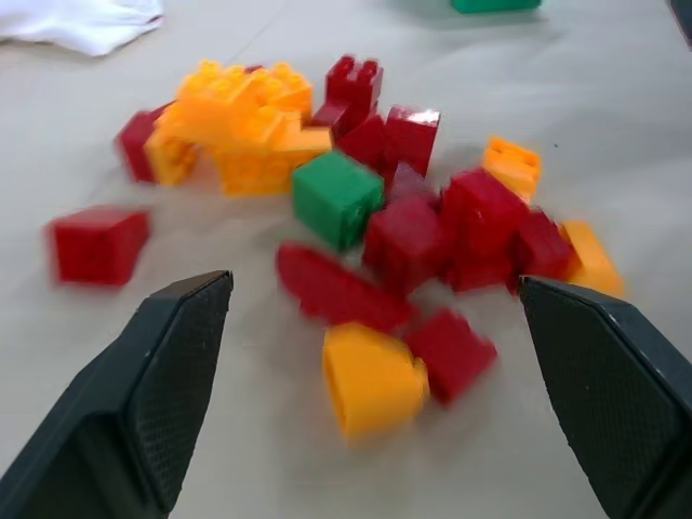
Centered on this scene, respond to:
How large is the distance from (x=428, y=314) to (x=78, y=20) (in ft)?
1.240

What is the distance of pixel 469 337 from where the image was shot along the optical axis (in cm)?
16.7

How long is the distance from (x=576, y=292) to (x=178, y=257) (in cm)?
17.4

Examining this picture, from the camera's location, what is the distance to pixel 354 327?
0.558 feet

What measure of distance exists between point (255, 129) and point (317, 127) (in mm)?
36

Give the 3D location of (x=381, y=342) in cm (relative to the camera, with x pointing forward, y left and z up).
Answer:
(15.5, -1.3, -2.9)

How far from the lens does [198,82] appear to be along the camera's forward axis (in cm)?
20.7

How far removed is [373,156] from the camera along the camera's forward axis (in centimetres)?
24.5

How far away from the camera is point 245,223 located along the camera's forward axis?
0.732 ft

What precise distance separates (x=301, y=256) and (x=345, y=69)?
12.5 cm

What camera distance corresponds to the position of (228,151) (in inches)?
8.64

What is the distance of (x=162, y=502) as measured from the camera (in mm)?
65

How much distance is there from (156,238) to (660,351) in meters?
0.206

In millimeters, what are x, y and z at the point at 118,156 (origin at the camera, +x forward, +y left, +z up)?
(252, 135, 63)

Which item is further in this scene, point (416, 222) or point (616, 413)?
point (416, 222)

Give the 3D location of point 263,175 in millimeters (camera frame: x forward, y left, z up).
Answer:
(229, 44, 46)

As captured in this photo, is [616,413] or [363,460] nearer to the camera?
[616,413]

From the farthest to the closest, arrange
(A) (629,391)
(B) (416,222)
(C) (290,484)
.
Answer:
(B) (416,222)
(C) (290,484)
(A) (629,391)

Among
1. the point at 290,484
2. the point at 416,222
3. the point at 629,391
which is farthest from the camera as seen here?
the point at 416,222

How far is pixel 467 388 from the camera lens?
16.7cm

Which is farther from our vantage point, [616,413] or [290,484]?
[290,484]

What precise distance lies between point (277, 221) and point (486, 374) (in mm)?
126

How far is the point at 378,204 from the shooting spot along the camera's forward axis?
21.1cm
